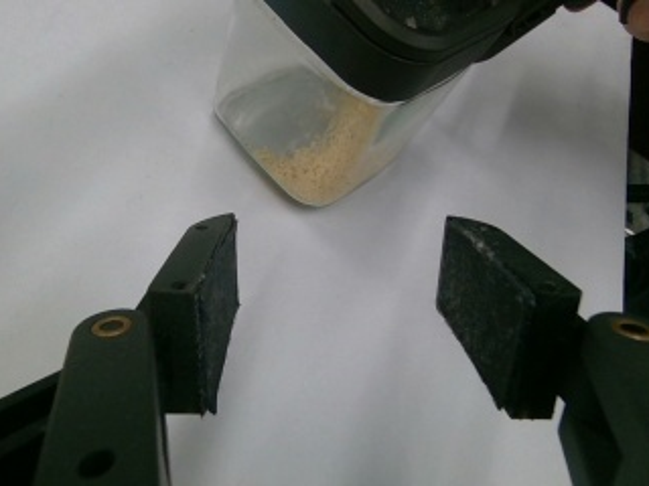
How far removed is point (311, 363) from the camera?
0.16 metres

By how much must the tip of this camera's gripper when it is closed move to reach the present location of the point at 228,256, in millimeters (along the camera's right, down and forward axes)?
(-24, 1, -15)

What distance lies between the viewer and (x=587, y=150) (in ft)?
0.92

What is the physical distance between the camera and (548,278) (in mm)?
79

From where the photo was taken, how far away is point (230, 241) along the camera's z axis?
0.10 metres

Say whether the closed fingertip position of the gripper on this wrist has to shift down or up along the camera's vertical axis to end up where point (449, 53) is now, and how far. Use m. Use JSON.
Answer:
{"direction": "up", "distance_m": 0.058}

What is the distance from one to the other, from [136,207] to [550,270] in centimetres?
13.6

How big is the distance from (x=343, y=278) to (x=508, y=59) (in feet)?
0.68

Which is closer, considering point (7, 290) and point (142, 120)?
point (7, 290)

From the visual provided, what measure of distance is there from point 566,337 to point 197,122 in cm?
16.0

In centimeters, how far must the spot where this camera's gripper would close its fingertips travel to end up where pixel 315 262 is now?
6.6

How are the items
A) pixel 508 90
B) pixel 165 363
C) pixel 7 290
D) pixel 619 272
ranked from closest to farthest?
pixel 165 363 → pixel 7 290 → pixel 619 272 → pixel 508 90

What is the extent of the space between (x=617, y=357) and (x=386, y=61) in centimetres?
9.8

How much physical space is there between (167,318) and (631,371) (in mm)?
69

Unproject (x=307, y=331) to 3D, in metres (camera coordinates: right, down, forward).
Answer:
(-0.007, 0.033, 0.164)

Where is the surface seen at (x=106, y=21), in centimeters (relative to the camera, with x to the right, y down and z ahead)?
(-9.9, -10.0, 19.2)

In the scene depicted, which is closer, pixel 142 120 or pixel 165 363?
pixel 165 363

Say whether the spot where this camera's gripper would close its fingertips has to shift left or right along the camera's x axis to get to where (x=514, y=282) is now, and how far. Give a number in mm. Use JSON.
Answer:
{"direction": "right", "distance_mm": 31}

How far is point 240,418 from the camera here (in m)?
0.14

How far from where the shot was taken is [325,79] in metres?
0.15

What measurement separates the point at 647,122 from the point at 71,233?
145.1 centimetres

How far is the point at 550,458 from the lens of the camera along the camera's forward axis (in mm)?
180

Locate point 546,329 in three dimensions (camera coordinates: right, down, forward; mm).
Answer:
(37, 15, 77)

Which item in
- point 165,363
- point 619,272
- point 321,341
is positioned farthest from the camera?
point 619,272

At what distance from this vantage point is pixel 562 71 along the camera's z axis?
31.1 cm

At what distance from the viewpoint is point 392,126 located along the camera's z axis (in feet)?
0.53
